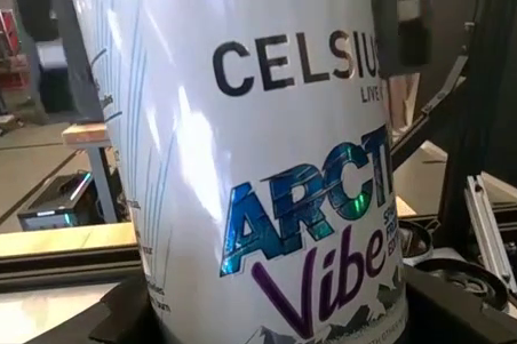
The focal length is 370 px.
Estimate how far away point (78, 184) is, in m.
1.82
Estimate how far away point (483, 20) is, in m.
0.41
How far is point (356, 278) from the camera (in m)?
0.07
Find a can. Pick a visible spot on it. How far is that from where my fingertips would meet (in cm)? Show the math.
Where the fingertips would meet: at (287, 273), depth ≈ 11.0 cm
Can: at (239, 80), depth ≈ 5.8 cm
Forward = object depth - fingertip depth = 5.8 - 11.0 = -5.2 cm
Right of the fingertips ≈ -1.2 cm
Down from the fingertips ≈ -3.9 cm
Straight-line distance = √(forward² + right² + down²) = √((-5.2)² + (-1.2)² + (-3.9)²) = 6.6 cm
